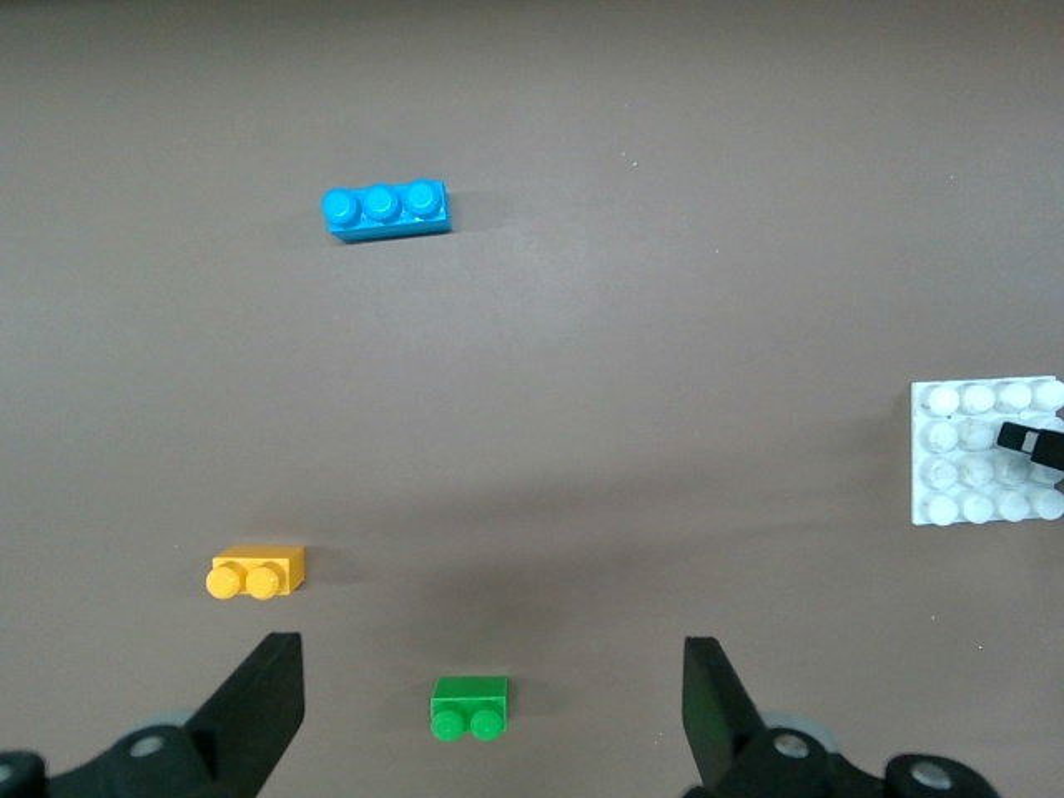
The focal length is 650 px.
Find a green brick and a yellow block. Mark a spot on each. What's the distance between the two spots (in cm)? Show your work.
Green brick: at (467, 702), depth ≈ 53.5 cm
Yellow block: at (263, 572), depth ≈ 50.9 cm
Difference across the image ≈ 19.7 cm
Depth difference = 53.5 - 50.9 = 2.6 cm
Straight-line distance = √(difference across the image² + depth difference²) = √(19.7² + 2.6²) = 19.9 cm
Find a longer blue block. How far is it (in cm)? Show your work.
Location: (401, 208)
Opposite edges: (324, 217), (448, 204)
Apparent size = √((448 - 324)² + (217 - 204)²) = 125 px
Real size ≈ 9.5 cm
Distance = focal length × real size / apparent size = 650 × 9.5 / 125 = 49.4 cm
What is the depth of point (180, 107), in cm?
53.0
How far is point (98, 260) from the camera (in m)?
0.54
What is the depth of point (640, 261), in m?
0.55
